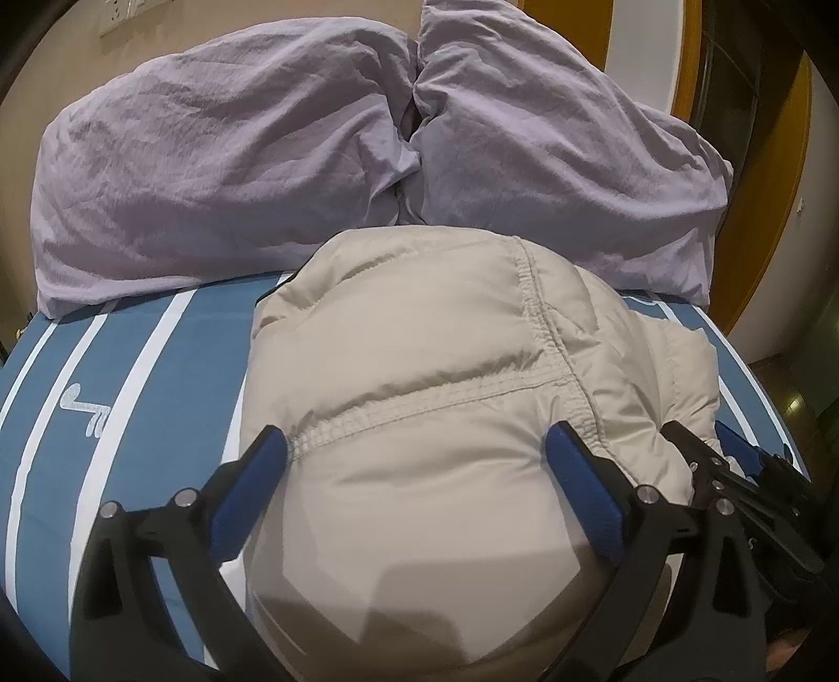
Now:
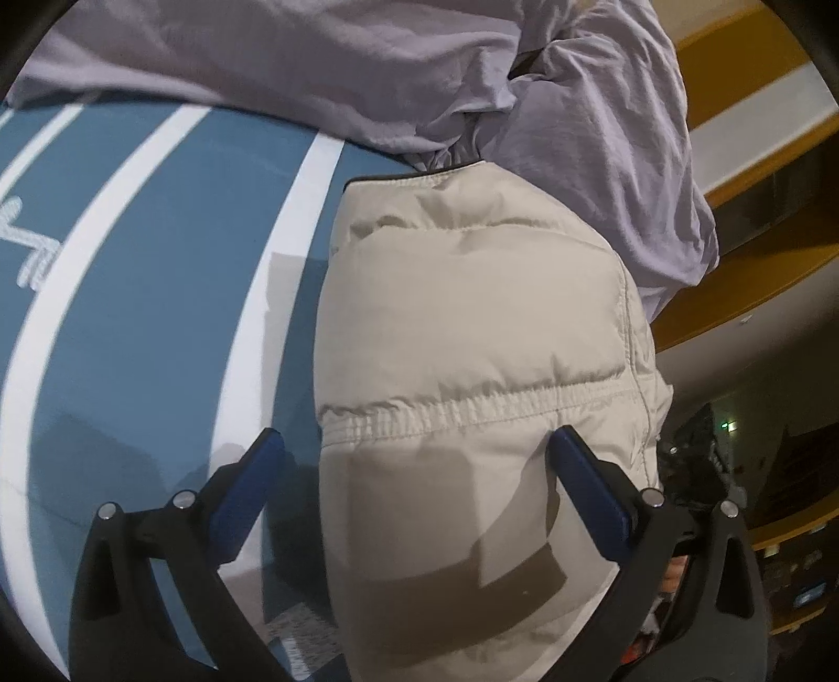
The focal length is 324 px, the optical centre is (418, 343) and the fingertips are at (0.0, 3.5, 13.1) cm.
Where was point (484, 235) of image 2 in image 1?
[327, 298]
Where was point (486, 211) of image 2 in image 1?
[329, 277]
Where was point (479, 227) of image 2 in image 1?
[328, 292]
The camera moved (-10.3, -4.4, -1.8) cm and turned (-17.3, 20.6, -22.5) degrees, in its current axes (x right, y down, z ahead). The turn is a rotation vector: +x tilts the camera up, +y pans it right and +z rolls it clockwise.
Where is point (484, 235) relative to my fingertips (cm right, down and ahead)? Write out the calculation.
Match in image 1: (327, 298)
Lens distortion: small
Without the rotation = (327, 298) rotated by (17.3, -20.6, 22.5) degrees = (218, 101)
Shift in x = 218 − 484 = -266 px
Pixels from centre = 218 − 418 = -200 px
Depth = (focal length × move right − pixels from centre × move ahead) ÷ shift = (324 × (-10.3) − (-200) × (-1.8)) ÷ (-266) = (-3337.2 − 360) ÷ (-266) = -3697.2 ÷ (-266) = 13.9 cm
Right of the camera ≈ 3.0 cm
Down from the camera ≈ -4.9 cm
From the fingertips = (right, down, depth) − fingertips = (3.0, -4.9, 13.9) − (0.0, 3.5, 13.1) = (3.0, -8.4, 0.8) cm
Between the fingers? no
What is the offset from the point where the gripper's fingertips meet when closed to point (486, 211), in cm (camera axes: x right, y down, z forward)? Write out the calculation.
Match in image 1: (329, 277)
Lens distortion: small
Without the rotation = (329, 277) rotated by (17.3, -20.6, 22.5) degrees = (229, 73)
Shift in x = 229 − 486 = -257 px
Pixels from centre = 229 − 418 = -189 px
Depth = (focal length × move right − pixels from centre × move ahead) ÷ shift = (324 × (-10.3) − (-189) × (-1.8)) ÷ (-257) = (-3337.2 − 340.2) ÷ (-257) = -3677.4 ÷ (-257) = 14.3 cm
Right of the camera ≈ 3.3 cm
Down from the camera ≈ -6.3 cm
From the fingertips = (right, down, depth) − fingertips = (3.3, -6.3, 14.3) − (0.0, 3.5, 13.1) = (3.3, -9.8, 1.2) cm
Between the fingers? no
